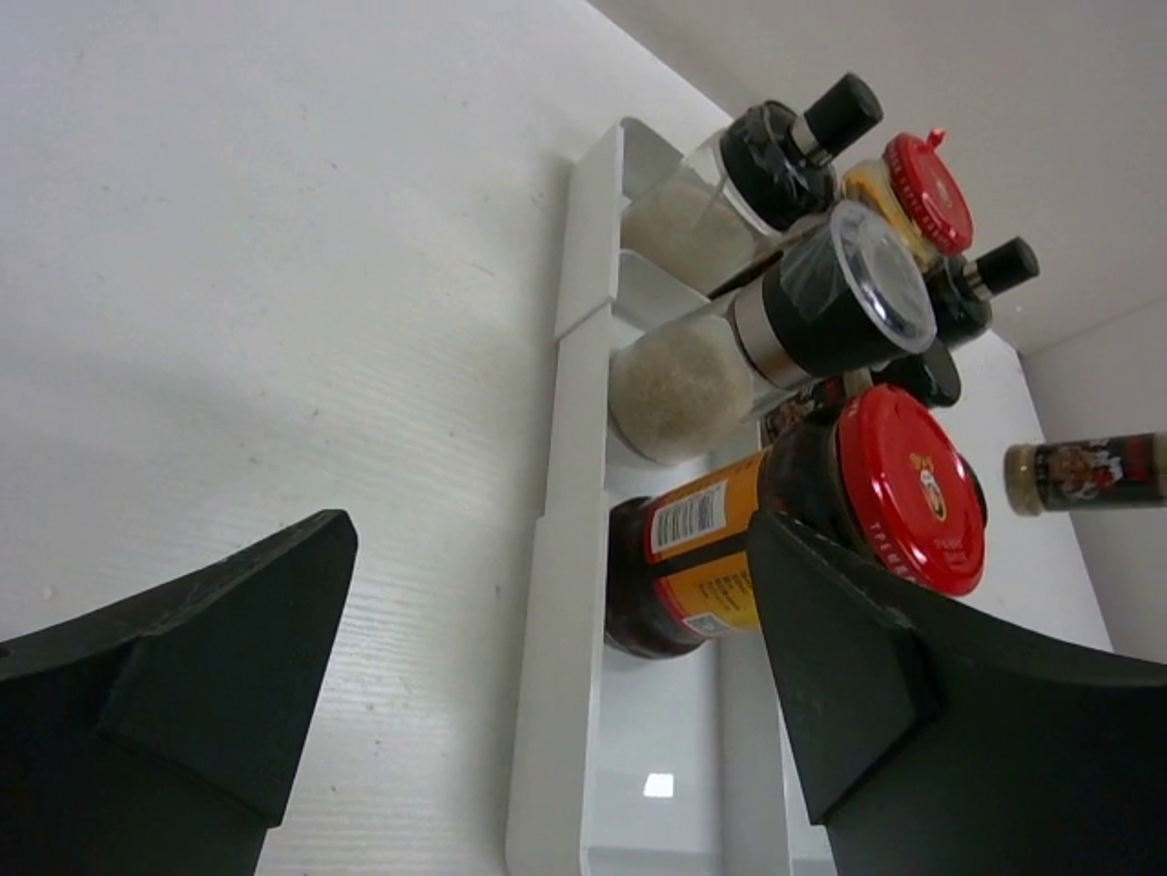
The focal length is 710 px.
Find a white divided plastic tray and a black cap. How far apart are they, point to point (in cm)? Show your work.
White divided plastic tray: pixel (646, 761), depth ≈ 28.1 cm
Black cap: pixel (848, 110), depth ≈ 29.0 cm
Difference across the image ≈ 27.6 cm
Depth difference = 29.0 - 28.1 = 0.9 cm
Straight-line distance = √(difference across the image² + depth difference²) = √(27.6² + 0.9²) = 27.6 cm
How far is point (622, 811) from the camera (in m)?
0.27
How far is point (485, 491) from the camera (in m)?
0.28
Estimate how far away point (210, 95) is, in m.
0.27
